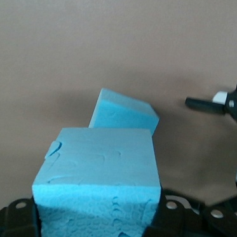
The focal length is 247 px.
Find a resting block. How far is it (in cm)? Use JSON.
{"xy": [125, 113], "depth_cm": 20.7}
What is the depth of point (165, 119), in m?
0.289
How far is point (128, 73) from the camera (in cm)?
27.7
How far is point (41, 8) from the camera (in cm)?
25.9
